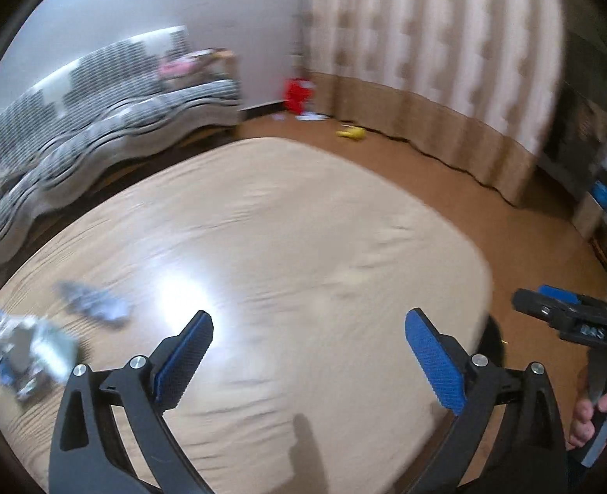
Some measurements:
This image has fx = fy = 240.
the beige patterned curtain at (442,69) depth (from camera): 1.059 meters
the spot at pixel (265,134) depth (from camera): 1.642 meters
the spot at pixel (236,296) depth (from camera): 0.217 meters
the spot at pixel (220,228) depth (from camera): 0.279 meters
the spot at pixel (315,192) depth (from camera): 0.336 meters
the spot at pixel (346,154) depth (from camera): 1.422 meters
